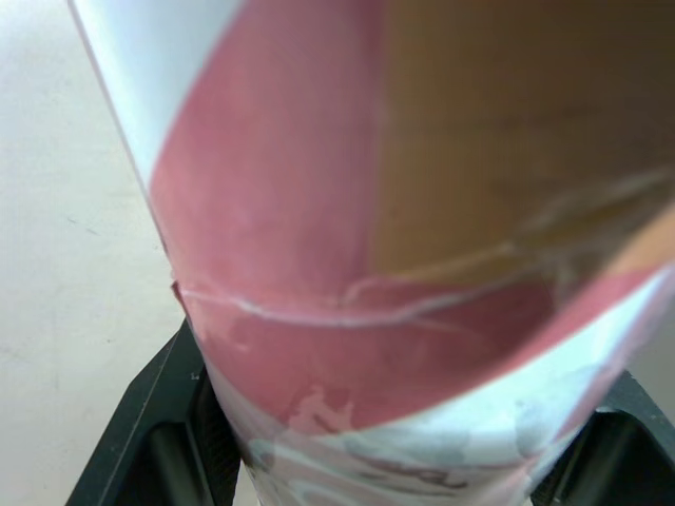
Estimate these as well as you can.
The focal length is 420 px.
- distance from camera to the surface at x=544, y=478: 2.7 inches
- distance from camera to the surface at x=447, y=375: 3.1 inches
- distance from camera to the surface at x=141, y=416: 2.5 inches
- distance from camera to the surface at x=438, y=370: 3.1 inches
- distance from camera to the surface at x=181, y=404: 2.5 inches
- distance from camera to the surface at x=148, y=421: 2.4 inches
